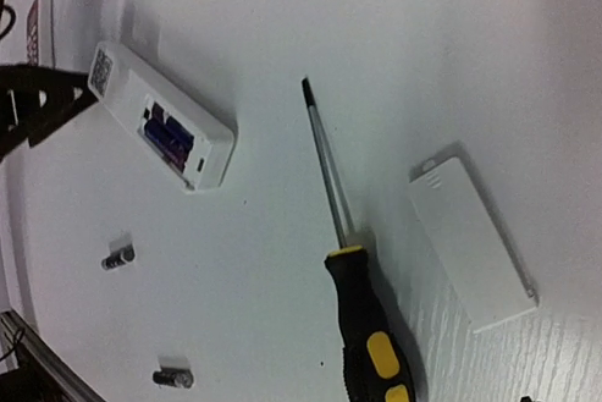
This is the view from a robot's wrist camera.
Please report the distance between the lens and the flat white cover.
(A) 14.8 cm (B) 21.1 cm
Answer:
A
What depth does the camera see the screwdriver at?
(A) 15.6 cm (B) 33.1 cm
Answer:
A
Measure longest side of the flat white cover.
(A) 10.3 cm (B) 2.2 cm (C) 3.6 cm (D) 6.1 cm
Answer:
D
